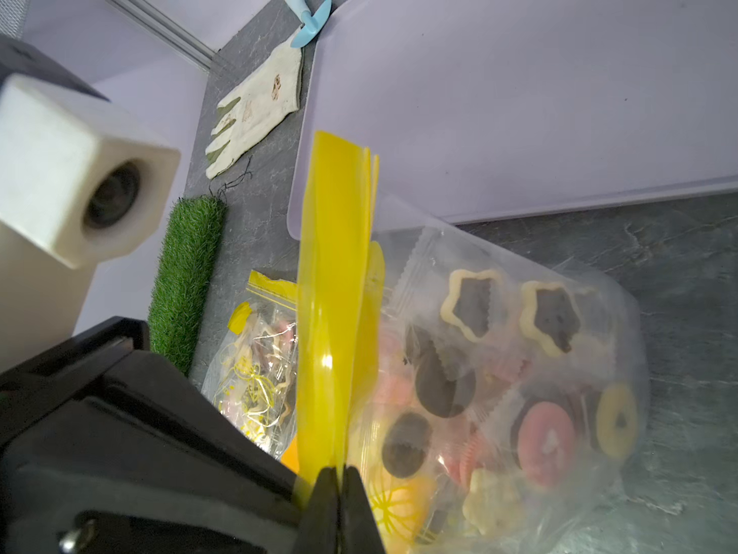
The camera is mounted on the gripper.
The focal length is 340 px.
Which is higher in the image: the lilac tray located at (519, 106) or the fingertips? the lilac tray located at (519, 106)
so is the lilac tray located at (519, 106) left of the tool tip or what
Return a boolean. false
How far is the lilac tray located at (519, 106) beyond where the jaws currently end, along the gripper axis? 0.211 m
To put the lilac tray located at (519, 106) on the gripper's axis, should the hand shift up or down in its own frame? up
